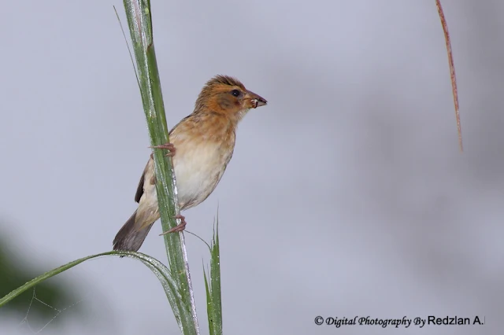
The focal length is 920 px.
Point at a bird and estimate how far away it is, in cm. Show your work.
Position in the image: (193, 155)
Edges: (125, 249), (242, 84)
Size in the image = √((242 - 125)² + (249 - 84)²) = 202 px
True size ≈ 12.5 cm
Distance = focal length · true size / size in the image = 920 · 12.5 / 202 = 56.9 cm
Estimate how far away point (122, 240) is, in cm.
57.2
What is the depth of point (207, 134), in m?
0.560
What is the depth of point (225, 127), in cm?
57.1
